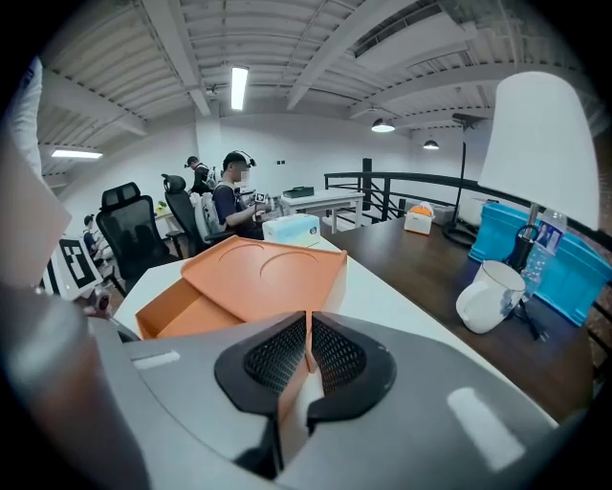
depth from camera for the surface at (362, 256)
35.5 centimetres.
How far apart, point to point, are the lid seen at (263, 273) and the surface at (362, 256)?
25.9 centimetres.
Estimate, in the real 3D scene, the distance from the surface at (261, 307) to the surface at (185, 319).
17.6 centimetres.
Which object, the surface at (261, 307) or the lid seen at (263, 273), has more distance to the camera?
The lid seen at (263, 273).
The surface at (403, 301) vs the surface at (391, 163), which is nearer the lens?
The surface at (403, 301).
